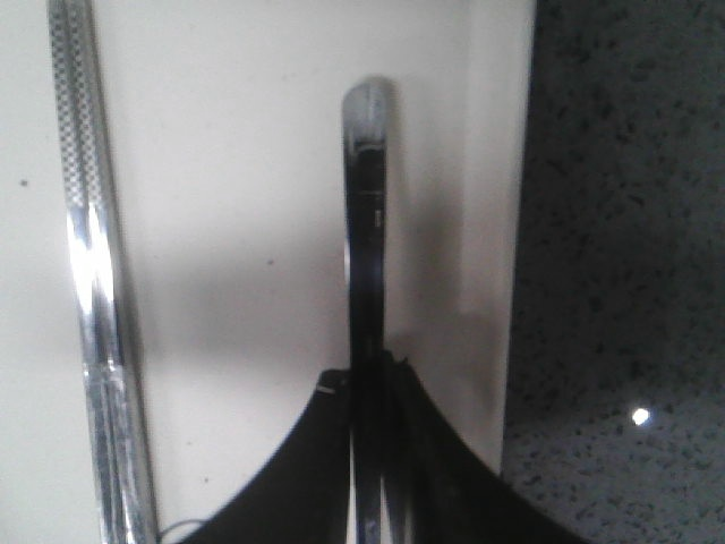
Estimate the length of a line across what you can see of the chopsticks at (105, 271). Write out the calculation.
Physical size ≈ 1.1 cm
Endpoints: (73, 275), (126, 269)
Apparent size = √((126 − 73)² + (275 − 269)²) = 53 px
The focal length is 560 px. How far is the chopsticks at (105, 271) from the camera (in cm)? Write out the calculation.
Depth = focal length × physical size ÷ apparent size = 560 × 1.1 ÷ 53 = 11.6 cm
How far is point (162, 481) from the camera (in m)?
0.140
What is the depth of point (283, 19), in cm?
11.1
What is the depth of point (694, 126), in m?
0.118
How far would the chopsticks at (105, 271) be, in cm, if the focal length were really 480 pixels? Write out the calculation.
Depth = focal length × physical size ÷ apparent size = 480 × 1.1 ÷ 53 = 10.0 cm
